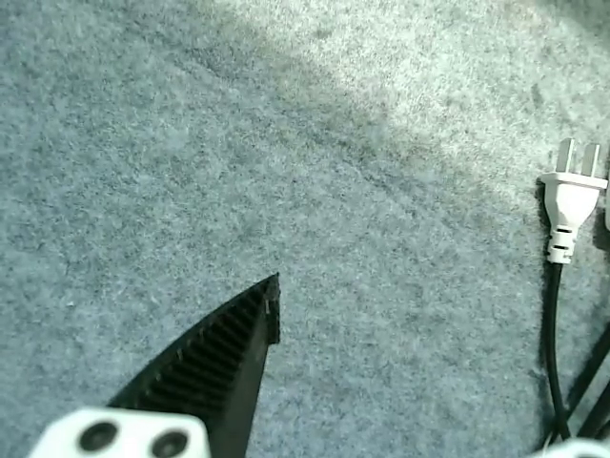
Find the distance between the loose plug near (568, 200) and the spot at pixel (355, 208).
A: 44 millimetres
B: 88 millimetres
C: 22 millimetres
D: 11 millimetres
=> B: 88 millimetres
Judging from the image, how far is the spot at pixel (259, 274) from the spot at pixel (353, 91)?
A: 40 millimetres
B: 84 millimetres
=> B: 84 millimetres
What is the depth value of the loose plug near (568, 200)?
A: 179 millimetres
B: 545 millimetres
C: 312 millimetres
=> A: 179 millimetres
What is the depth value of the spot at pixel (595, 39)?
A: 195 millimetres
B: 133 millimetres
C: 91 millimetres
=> A: 195 millimetres
